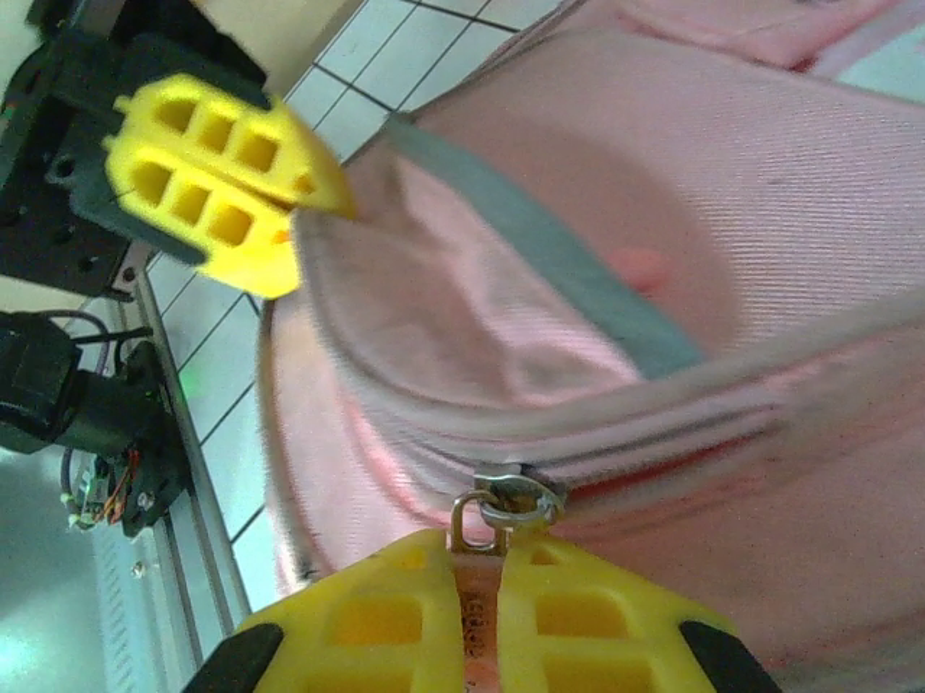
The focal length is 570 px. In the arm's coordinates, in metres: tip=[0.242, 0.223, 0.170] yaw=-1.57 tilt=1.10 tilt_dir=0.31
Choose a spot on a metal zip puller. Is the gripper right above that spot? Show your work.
Metal zip puller: pixel (518, 501)
Spot straight below the gripper: (698, 636)
Error right in the image ≈ 0.008 m (measured parallel to the ground, though from here the point appears left of the landing spot)
Error up in the image ≈ 0.009 m
Image right, in the arm's axes = (cos(yaw), sin(yaw)) = (cos(-1.57), sin(-1.57)) = (0.001, -1.000)
Image up, in the arm's axes = (-sin(yaw), cos(yaw)) = (1.000, 0.001)
Move = error right * image right + error up * image up = 0.008 * (0.001, -1.000) + 0.009 * (1.000, 0.001) = (0.009, -0.008) m
Goal = tip + move = (0.242, 0.223) + (0.009, -0.008) = (0.251, 0.215) m
Length of the move = sqrt(0.009^2 + (-0.008)^2) = 0.012 m
Lined up (within 0.02 m)? 0.012 < 0.02, so yes
